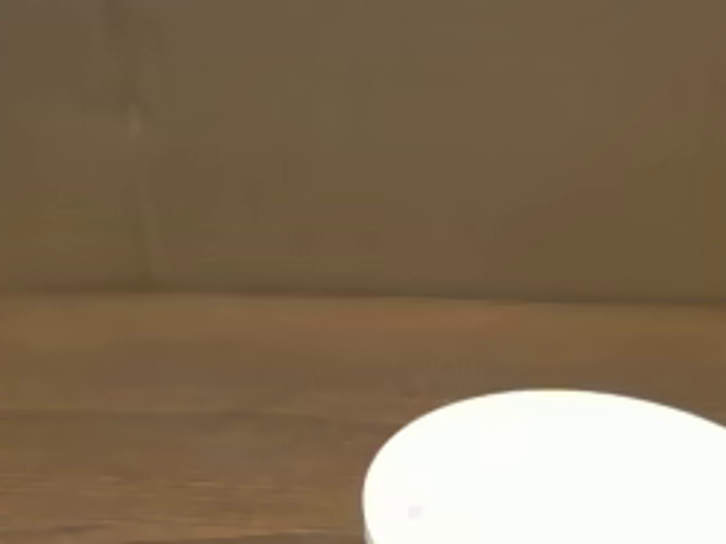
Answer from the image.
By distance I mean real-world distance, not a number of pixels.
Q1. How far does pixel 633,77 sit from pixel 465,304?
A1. The 3D distance between pixel 465,304 and pixel 633,77 comes to 17.3 cm.

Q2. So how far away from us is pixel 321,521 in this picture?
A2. In this image, the depth of pixel 321,521 is roughly 40.9 cm.

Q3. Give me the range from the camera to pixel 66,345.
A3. From the lens, pixel 66,345 is about 56.4 cm away.

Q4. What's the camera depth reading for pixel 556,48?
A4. The picture puts pixel 556,48 at a depth of 54.8 cm.

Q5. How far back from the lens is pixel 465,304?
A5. The distance from the camera to pixel 465,304 is 62.1 cm.

